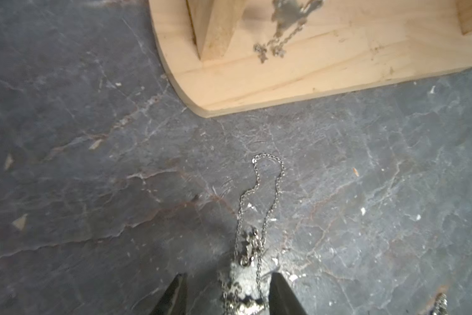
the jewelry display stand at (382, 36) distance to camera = 13.8 centimetres
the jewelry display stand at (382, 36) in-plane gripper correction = 10.2 centimetres to the right, then 9.9 centimetres up
